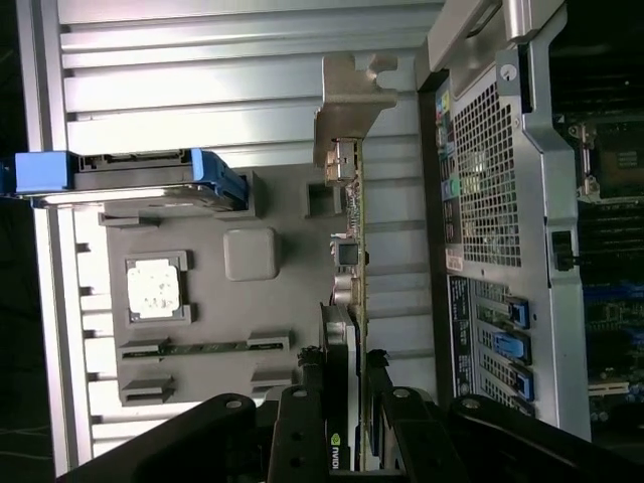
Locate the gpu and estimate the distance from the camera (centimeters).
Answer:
[354, 252], 15.6 centimeters

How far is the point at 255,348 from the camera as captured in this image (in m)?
0.336

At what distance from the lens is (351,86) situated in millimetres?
124

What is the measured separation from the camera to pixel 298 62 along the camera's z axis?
14.13 inches

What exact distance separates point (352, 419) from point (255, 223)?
24.5 centimetres

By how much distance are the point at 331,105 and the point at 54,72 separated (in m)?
0.359

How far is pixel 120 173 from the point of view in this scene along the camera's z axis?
0.205 metres

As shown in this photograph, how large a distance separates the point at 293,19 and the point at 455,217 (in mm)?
230

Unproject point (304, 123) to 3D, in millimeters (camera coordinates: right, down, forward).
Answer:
(-15, -112, 360)

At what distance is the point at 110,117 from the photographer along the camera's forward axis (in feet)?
1.187

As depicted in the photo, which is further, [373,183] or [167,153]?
[373,183]

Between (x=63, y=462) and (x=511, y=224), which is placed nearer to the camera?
(x=511, y=224)

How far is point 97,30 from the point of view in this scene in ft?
1.179

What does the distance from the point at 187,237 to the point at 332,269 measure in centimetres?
13.3

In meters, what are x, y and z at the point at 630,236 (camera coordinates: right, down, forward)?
(0.272, -0.008, 0.345)

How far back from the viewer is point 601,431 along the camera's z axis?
343 mm

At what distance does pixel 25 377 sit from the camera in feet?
3.976
